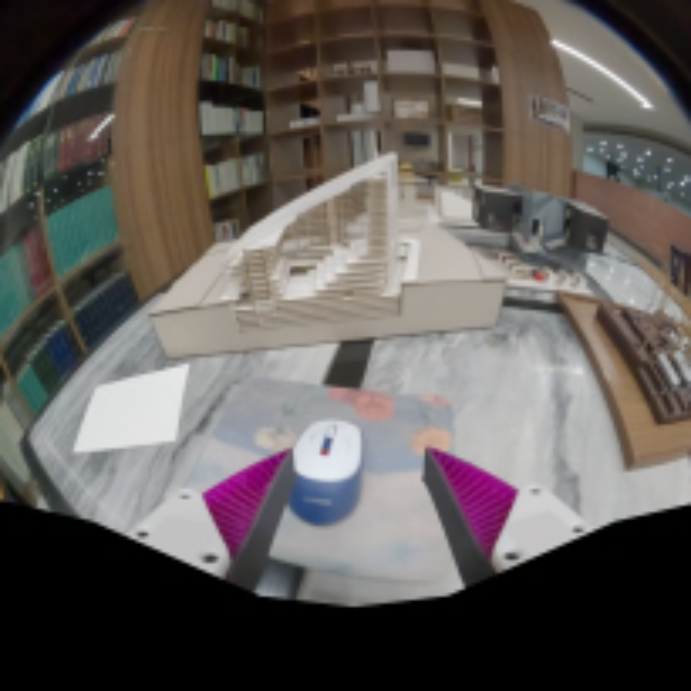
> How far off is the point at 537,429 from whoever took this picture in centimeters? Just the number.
27.2
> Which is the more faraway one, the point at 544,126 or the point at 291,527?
point at 544,126
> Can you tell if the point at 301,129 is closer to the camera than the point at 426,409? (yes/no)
no
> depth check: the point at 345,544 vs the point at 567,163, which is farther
point at 567,163
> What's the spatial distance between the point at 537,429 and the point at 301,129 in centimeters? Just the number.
299.5
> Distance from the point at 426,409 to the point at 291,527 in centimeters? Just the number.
19.2
